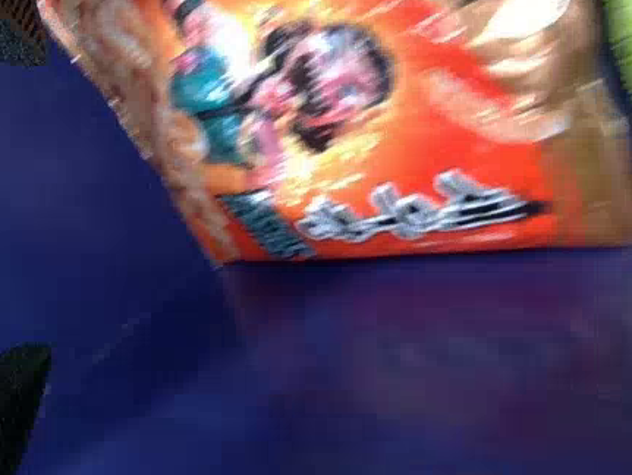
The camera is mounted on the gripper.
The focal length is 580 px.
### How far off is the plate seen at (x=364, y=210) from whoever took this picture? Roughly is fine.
no plate in view

### How far off is the orange snack bag seen at (x=387, y=103) from the spot at (x=427, y=313)? Roughly is fine.
82 mm

